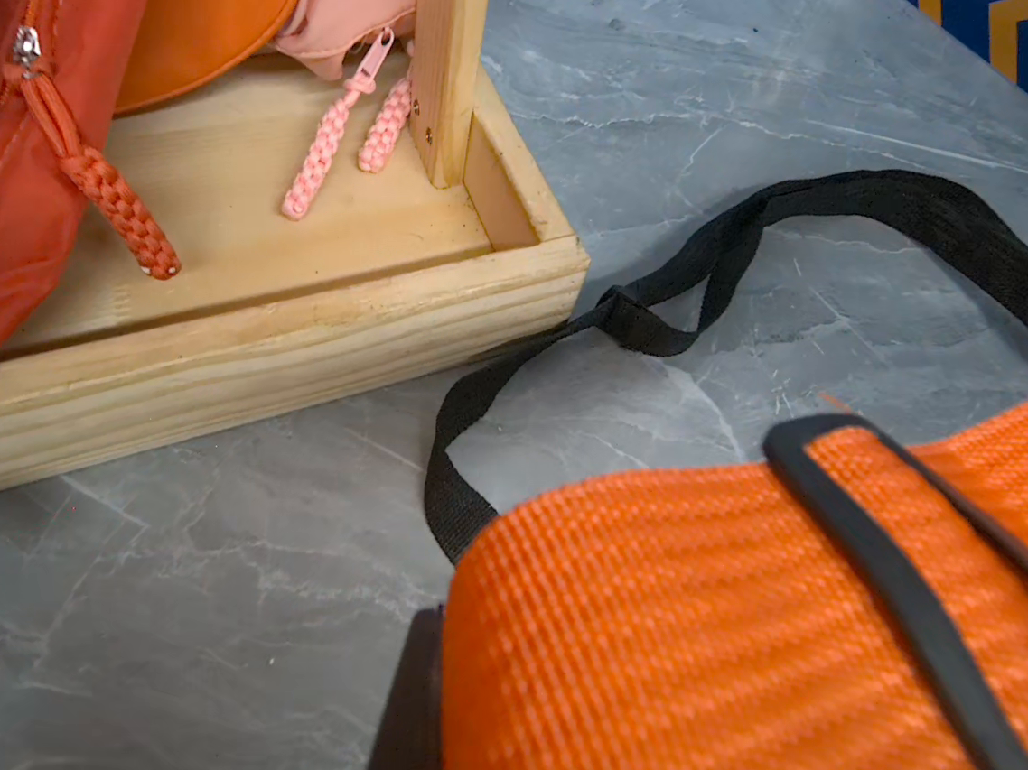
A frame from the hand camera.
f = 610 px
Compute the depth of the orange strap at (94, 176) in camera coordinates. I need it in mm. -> 204
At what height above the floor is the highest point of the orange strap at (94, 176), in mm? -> 105
